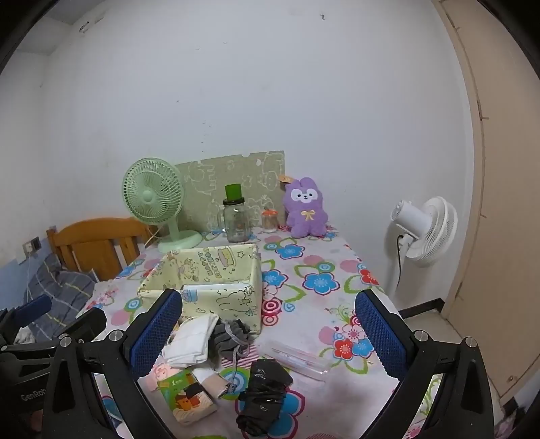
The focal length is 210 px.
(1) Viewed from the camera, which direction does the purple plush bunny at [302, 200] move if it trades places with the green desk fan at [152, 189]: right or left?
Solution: Left
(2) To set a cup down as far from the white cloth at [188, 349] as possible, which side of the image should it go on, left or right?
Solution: Right
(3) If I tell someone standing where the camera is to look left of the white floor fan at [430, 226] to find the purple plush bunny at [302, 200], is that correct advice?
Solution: Yes
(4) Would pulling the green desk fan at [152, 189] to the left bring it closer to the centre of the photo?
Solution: No
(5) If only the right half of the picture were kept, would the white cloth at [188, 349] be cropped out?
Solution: Yes
